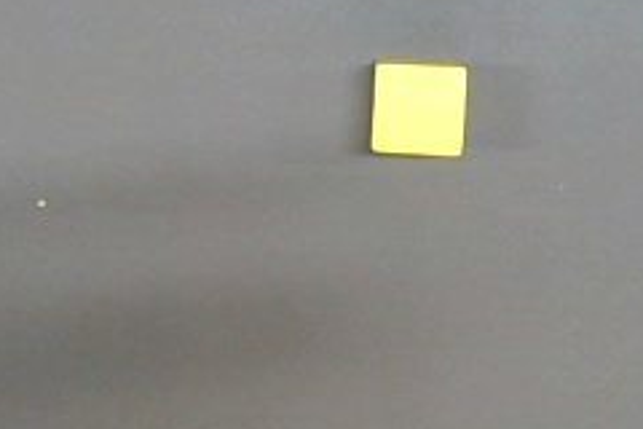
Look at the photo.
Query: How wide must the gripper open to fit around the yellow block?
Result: About 4.9 centimeters
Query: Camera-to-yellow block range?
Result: About 56.5 centimeters
